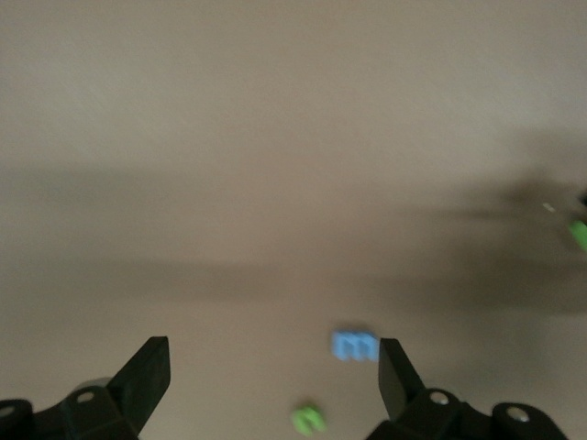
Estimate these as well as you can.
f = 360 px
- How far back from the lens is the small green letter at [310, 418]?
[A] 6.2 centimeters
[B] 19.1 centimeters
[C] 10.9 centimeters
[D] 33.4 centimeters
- D
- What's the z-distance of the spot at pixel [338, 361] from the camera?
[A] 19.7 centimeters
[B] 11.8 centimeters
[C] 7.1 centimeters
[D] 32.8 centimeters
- D
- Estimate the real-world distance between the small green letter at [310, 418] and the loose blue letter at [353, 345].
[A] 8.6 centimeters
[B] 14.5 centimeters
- A
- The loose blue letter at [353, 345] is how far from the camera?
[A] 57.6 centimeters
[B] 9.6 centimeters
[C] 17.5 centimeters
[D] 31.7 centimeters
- D
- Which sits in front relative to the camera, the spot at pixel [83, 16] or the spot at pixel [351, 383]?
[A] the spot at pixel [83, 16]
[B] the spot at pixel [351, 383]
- A
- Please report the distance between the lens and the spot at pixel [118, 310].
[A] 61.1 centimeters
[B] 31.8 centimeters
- B
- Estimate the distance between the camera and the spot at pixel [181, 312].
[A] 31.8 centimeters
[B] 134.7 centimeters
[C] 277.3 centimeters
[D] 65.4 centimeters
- A
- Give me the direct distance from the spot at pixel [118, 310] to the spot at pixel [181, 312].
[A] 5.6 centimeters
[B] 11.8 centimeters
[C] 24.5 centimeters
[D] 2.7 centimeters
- A
